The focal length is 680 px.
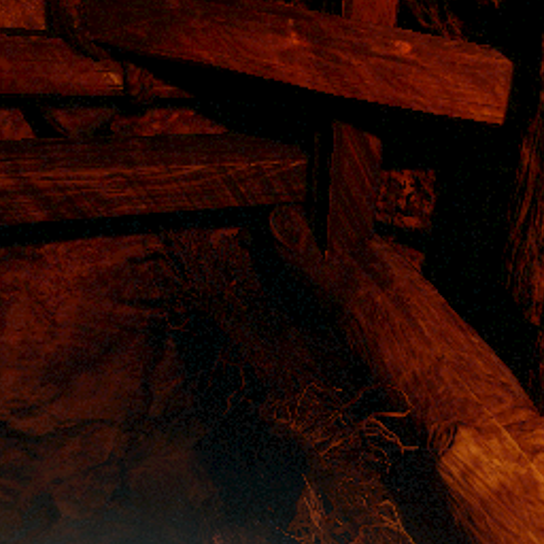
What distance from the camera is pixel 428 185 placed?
232 centimetres

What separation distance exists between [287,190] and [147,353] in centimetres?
101

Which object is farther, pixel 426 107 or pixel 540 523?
pixel 426 107

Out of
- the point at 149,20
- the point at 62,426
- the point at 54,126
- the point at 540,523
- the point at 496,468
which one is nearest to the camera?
the point at 540,523

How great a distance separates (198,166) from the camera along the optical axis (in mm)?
2270

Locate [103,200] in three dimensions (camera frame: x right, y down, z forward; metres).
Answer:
(-0.49, -0.20, 2.24)

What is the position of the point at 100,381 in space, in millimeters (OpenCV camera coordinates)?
(-664, 459, 2913)

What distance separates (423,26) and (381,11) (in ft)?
0.55

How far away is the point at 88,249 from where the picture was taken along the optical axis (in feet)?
8.73

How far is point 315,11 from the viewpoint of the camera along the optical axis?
1.97m

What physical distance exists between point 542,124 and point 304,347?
1.28 metres

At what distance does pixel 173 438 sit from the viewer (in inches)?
124

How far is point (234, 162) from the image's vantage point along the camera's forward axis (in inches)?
90.7

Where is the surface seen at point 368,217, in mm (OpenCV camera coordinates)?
(331, -172, 2255)

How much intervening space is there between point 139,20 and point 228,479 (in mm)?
2066

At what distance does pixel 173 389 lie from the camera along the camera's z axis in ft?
10.1

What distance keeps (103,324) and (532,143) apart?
183 centimetres

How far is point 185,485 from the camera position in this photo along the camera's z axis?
10.6 feet

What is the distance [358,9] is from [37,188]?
105 centimetres

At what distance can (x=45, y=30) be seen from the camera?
2.22m

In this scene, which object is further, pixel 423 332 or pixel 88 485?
pixel 88 485

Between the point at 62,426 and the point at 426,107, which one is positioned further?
the point at 62,426

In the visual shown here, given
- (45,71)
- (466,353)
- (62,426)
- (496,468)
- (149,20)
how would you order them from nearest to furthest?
(496,468) → (466,353) → (149,20) → (45,71) → (62,426)
